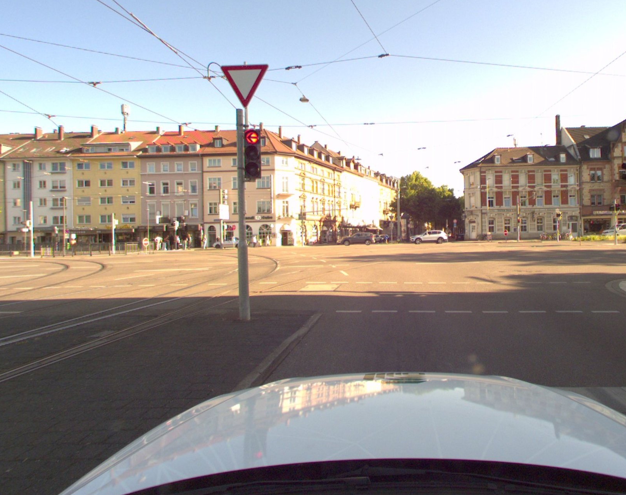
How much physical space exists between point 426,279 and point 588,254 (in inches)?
508

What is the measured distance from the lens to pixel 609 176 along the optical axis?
48.5 meters

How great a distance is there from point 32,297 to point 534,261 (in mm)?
17044

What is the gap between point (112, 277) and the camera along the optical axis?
15038 millimetres

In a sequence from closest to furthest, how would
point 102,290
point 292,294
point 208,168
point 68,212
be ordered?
point 292,294 → point 102,290 → point 208,168 → point 68,212

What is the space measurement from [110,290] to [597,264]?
16.6 meters

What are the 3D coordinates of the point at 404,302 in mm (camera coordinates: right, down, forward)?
(1945, 1131, 7705)

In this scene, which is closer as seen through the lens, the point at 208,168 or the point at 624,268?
the point at 624,268

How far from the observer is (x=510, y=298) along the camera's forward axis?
24.8 feet

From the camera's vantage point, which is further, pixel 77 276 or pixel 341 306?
pixel 77 276

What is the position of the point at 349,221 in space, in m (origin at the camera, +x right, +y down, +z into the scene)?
(8.37, -5.52, 79.74)

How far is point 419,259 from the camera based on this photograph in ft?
59.4

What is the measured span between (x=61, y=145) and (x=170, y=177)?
20.4 meters

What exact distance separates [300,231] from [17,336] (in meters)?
56.7

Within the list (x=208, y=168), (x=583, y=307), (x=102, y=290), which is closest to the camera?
(x=583, y=307)

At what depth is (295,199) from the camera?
6164 cm

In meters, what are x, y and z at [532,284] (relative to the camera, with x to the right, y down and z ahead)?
(5.90, 1.02, 9.20)

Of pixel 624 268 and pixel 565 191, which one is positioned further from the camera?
pixel 565 191

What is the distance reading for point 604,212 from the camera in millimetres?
47151

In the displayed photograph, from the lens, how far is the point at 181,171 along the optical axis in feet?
208

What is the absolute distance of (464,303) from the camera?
7276 mm

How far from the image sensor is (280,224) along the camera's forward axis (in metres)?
60.3

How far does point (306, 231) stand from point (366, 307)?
57.6m
